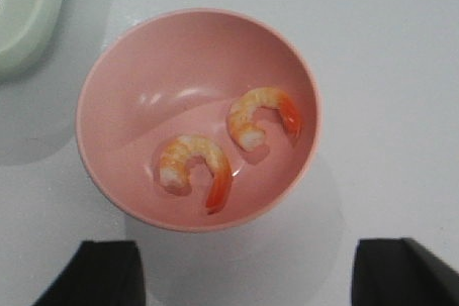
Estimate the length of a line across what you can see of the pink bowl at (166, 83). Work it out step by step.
Actual size ≈ 13.4 cm
Edges: (115, 203), (282, 37)
Apparent size = sqrt((282 - 115)^2 + (203 - 37)^2) = 235 px
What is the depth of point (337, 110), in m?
0.340
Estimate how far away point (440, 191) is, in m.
0.318
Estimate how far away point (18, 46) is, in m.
0.297
